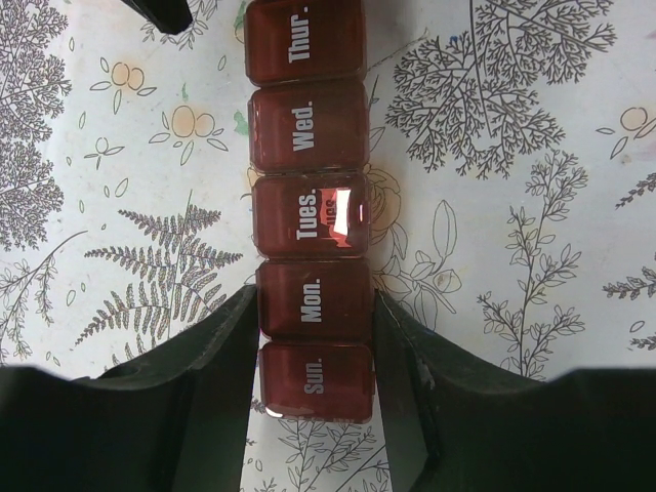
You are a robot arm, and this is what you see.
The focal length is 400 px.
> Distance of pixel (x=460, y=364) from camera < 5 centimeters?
Nope.
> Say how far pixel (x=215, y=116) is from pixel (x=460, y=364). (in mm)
About 132 millimeters.
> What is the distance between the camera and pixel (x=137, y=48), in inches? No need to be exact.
About 7 inches.
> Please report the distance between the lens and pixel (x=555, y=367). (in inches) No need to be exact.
About 6 inches.
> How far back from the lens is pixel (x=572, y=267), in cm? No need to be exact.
About 14 centimeters.
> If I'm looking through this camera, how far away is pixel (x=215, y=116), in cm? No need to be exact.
About 16 centimeters.
